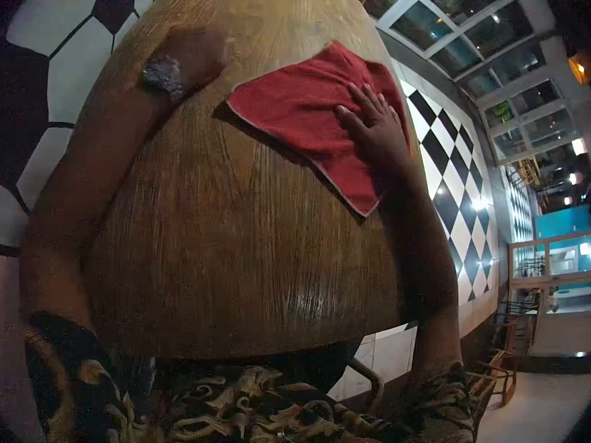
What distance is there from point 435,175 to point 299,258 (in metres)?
1.812

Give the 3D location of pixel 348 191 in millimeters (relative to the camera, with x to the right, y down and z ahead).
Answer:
(78, -45, 328)

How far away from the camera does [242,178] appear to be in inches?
10.84

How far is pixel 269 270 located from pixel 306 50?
0.415m

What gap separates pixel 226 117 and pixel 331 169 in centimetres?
16.8

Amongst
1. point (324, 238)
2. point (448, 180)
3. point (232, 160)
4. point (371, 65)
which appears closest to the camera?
point (232, 160)

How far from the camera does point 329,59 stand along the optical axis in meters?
0.368

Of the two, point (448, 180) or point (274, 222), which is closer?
point (274, 222)

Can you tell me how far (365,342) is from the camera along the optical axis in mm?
1173

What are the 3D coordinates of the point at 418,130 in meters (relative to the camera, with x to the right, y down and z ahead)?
(1.116, -0.824, 1.713)

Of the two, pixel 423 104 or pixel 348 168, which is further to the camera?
pixel 423 104

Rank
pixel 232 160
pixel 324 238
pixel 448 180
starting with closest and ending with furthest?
pixel 232 160
pixel 324 238
pixel 448 180

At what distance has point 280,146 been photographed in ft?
0.994

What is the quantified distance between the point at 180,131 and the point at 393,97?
0.407 metres

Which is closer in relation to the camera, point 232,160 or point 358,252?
point 232,160

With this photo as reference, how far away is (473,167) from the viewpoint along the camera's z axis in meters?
2.048

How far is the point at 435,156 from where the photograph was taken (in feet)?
5.619

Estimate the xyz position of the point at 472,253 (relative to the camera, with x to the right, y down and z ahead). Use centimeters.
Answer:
(177.0, 30.9, 173.5)

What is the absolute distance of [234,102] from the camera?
28.6 cm

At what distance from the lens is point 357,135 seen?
13.49 inches

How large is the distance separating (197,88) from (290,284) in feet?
1.003

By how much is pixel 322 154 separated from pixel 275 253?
15.8cm

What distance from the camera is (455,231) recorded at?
1626 millimetres
